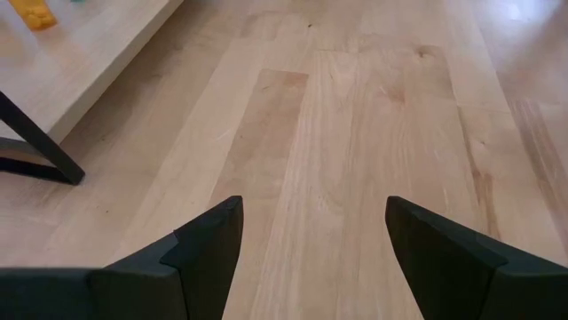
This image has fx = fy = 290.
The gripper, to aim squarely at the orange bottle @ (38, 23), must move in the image up.
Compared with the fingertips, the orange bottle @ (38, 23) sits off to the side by 8.8 inches left.
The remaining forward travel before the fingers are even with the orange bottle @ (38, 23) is 6.9 inches.
